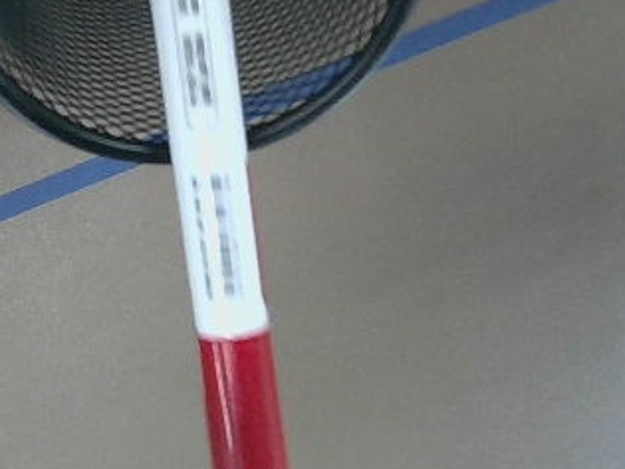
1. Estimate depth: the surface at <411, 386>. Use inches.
Close to 17.8 in.
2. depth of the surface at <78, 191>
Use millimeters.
Somewhere near 327 mm.
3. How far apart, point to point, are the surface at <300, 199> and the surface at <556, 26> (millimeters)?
Approximately 107 mm.
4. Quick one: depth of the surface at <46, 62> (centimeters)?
Around 20.5 cm.
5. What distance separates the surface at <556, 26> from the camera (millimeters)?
Its depth is about 330 mm.
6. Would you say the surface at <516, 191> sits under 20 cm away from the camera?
no
